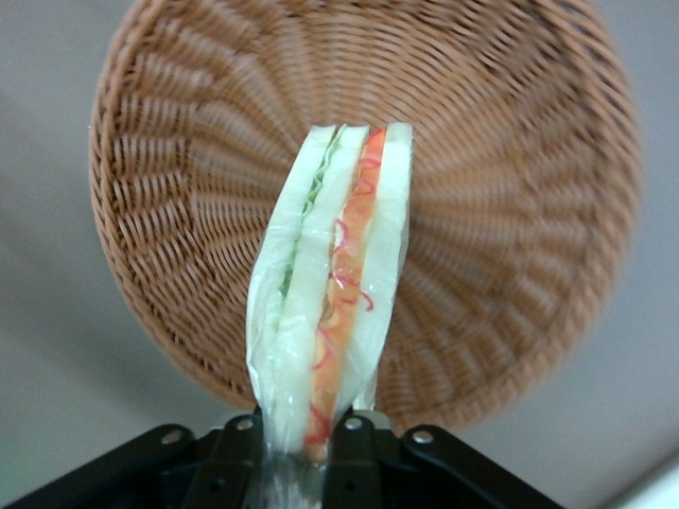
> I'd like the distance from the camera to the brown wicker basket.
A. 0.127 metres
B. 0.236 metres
B. 0.236 metres
